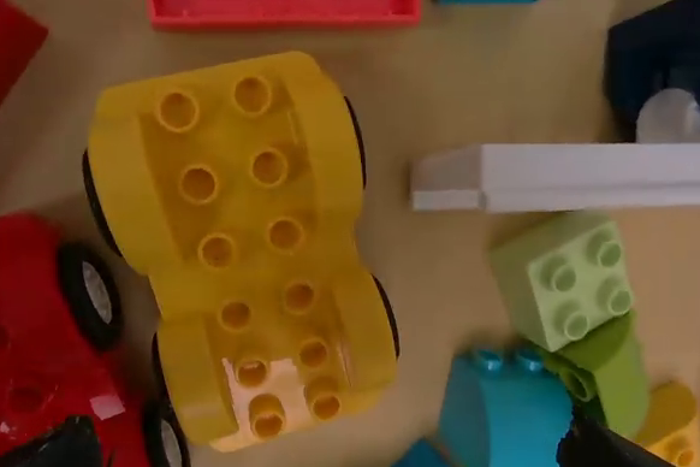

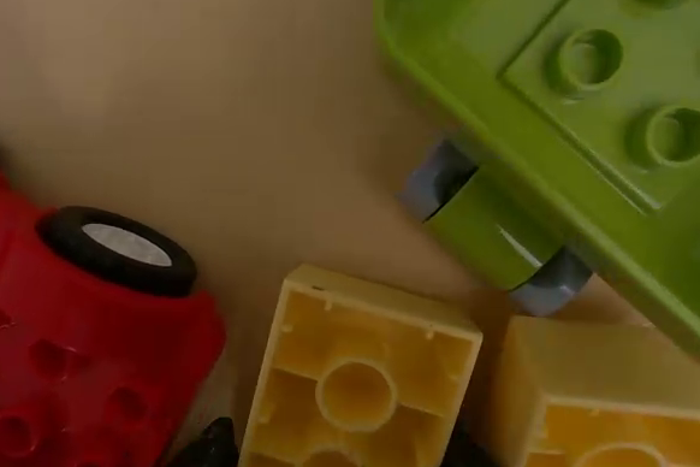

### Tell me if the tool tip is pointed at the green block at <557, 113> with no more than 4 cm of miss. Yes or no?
No

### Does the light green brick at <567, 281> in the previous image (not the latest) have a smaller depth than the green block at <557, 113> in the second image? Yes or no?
No

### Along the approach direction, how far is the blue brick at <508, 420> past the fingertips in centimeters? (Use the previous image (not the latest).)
About 4.1 cm

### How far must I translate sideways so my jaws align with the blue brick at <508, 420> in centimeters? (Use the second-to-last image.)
5.7 cm to the right

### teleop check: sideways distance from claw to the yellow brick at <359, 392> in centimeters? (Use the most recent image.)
0.5 cm to the right

